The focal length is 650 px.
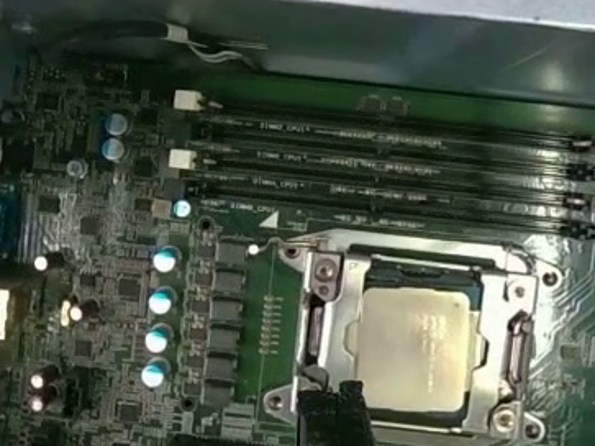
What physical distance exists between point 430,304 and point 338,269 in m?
0.03

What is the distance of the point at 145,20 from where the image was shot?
0.578 ft

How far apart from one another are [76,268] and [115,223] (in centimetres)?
2.2

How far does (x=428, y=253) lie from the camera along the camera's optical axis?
0.775ft

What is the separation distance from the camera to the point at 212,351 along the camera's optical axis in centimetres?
23.8

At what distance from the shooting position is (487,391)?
236 mm

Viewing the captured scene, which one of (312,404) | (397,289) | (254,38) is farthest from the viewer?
(397,289)

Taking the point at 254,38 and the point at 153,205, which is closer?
the point at 254,38

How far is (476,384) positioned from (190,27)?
0.16 meters

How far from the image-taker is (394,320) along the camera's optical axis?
0.23 m

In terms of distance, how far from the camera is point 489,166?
23.3 cm

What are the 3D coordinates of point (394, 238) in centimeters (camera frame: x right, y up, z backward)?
(3.5, -0.5, -23.7)

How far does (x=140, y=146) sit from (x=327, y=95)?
0.231 ft

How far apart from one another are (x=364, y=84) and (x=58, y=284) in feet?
0.44

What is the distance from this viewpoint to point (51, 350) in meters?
0.24

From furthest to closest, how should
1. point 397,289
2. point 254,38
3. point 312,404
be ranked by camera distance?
1. point 397,289
2. point 254,38
3. point 312,404

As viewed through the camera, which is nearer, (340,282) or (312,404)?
(312,404)

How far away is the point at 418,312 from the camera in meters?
0.23

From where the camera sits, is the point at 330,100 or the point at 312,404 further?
the point at 330,100

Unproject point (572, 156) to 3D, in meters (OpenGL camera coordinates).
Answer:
(0.098, 0.024, -0.231)

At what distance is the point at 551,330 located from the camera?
241 millimetres

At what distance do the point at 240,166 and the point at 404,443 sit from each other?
0.12m

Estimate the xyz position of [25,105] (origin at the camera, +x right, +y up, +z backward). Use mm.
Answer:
(-100, 43, -234)
